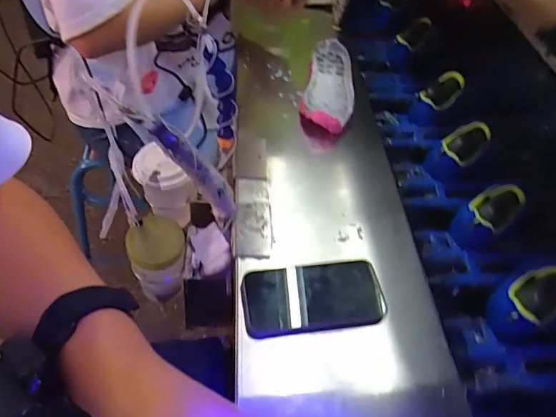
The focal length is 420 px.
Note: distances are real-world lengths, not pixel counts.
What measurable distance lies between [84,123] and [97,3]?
0.356 metres

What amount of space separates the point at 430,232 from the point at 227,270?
1.043ft

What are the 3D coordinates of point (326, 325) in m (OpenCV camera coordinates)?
(0.055, 0.135, 0.476)

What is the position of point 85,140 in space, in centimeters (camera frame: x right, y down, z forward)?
(-40.4, -14.4, 87.4)

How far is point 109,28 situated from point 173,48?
0.763 feet

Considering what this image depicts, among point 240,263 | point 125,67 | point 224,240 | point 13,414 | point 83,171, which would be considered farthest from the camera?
point 83,171

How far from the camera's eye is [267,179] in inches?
23.90

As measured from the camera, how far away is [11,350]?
23.6 cm

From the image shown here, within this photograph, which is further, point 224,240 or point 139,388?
point 224,240

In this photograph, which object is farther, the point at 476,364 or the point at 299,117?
the point at 299,117

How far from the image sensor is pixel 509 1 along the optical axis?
898 millimetres

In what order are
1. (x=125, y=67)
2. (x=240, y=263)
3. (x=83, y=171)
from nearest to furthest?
1. (x=240, y=263)
2. (x=125, y=67)
3. (x=83, y=171)

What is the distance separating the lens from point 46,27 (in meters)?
0.717

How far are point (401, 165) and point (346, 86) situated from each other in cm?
18.5

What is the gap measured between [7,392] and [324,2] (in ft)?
3.341

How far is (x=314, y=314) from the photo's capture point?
473 millimetres

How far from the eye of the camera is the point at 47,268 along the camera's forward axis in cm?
31.2

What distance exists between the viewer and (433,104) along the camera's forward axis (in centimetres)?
78.9

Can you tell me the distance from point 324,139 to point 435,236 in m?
0.237

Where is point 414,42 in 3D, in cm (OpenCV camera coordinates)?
(31.2, -37.9, 95.4)

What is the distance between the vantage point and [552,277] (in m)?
0.507

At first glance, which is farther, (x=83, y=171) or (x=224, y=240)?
(x=83, y=171)

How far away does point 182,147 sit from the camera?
0.468 m
